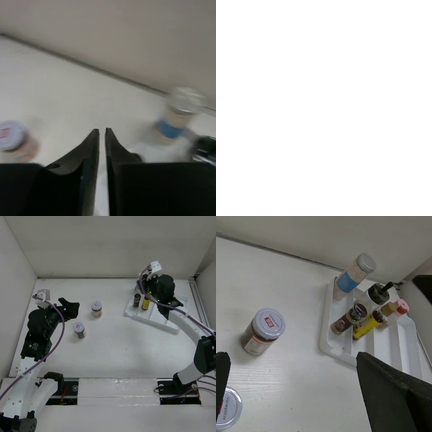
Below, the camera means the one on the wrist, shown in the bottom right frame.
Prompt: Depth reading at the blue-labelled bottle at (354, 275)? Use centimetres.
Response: Around 60.9 cm.

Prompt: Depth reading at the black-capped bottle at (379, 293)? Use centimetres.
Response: Around 61.9 cm.

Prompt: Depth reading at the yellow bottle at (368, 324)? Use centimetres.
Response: Around 58.7 cm.

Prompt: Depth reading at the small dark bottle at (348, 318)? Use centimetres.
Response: Around 56.6 cm.

